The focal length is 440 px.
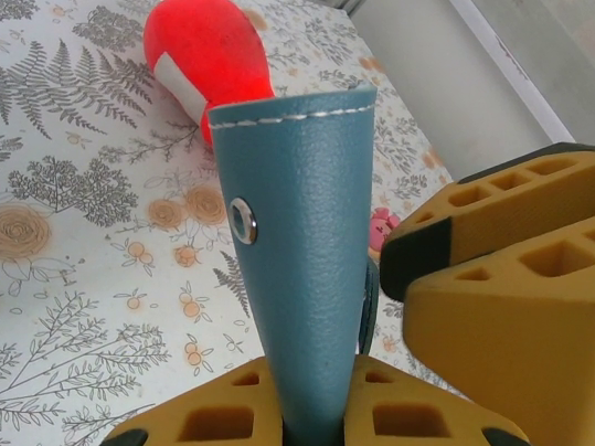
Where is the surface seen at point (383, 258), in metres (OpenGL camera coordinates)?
(0.022, -0.009, -0.109)

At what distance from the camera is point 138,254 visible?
32.8 centimetres

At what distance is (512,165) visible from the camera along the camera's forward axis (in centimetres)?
12.5

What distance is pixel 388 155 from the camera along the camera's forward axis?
0.623m

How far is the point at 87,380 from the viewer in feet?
0.879

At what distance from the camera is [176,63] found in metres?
0.358

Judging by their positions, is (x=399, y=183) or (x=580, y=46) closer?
(x=399, y=183)

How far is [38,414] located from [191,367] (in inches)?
3.75

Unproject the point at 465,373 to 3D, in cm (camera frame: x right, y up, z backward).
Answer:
(3.3, -2.9, -8.4)

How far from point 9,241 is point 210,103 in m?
0.187

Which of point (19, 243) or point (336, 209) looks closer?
point (336, 209)

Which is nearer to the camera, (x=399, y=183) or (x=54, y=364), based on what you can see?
(x=54, y=364)

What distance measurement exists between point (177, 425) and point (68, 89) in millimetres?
371

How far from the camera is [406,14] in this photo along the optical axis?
0.804 m

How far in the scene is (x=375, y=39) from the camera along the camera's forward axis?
84.4 cm

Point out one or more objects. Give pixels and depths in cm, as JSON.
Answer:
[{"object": "card holder", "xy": [299, 241], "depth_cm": 5.6}]

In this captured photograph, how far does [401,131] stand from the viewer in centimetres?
68.6

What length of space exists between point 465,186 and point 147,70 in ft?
1.262
